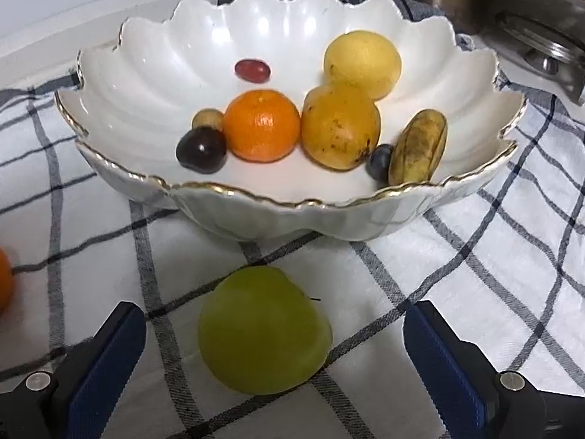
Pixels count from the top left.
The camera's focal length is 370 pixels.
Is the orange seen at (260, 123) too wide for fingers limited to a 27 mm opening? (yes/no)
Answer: yes
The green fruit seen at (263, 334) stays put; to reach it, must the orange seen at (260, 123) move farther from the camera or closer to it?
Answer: closer
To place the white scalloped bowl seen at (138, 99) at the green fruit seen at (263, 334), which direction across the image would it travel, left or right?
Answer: right
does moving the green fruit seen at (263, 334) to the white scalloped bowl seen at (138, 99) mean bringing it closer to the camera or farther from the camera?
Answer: farther
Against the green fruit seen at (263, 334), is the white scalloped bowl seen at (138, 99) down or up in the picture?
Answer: up
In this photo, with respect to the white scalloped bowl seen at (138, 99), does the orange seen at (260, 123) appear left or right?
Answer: right
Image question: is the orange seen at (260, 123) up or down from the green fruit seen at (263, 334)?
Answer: up
